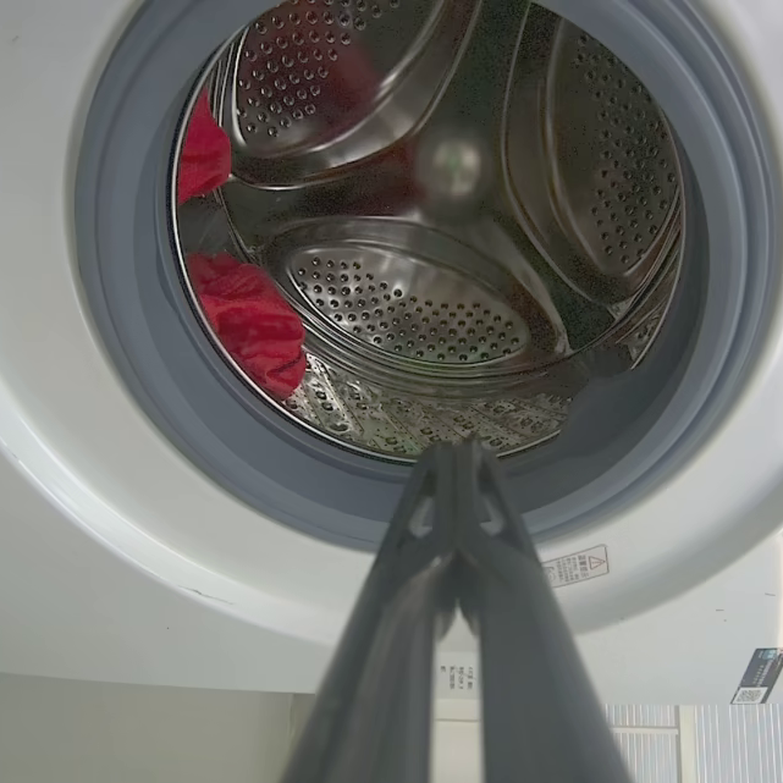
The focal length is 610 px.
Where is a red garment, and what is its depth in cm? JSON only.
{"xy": [257, 325], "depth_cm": 47.0}
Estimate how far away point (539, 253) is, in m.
0.68
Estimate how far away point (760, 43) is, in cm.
24.2
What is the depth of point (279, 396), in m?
0.46
